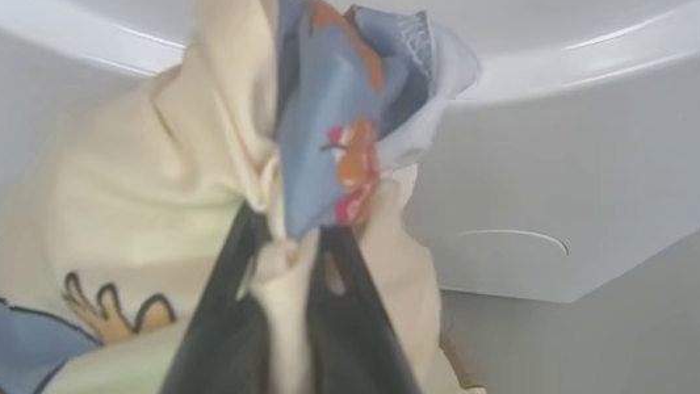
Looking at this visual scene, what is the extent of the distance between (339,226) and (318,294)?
0.014m

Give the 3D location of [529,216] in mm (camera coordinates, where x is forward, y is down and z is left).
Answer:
(402, 10, -107)

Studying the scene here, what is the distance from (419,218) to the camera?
1.318ft

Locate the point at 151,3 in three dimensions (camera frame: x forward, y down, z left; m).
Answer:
(0.249, -0.077, 0.080)

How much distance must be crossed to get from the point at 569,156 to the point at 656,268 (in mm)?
297

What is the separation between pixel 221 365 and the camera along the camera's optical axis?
7.8cm

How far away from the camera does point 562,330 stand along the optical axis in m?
0.528

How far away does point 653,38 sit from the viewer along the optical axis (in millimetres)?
264

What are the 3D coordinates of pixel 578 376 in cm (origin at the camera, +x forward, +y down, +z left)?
(51.3, 12.9, -16.6)

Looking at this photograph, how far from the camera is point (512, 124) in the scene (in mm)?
309

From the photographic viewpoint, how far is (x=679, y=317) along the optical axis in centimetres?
56.5

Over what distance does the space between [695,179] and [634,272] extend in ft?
0.750

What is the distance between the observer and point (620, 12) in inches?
10.25

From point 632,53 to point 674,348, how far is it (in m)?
0.359

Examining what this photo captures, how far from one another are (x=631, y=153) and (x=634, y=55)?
0.263 ft

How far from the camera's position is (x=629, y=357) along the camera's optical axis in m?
0.533

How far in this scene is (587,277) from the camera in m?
0.495
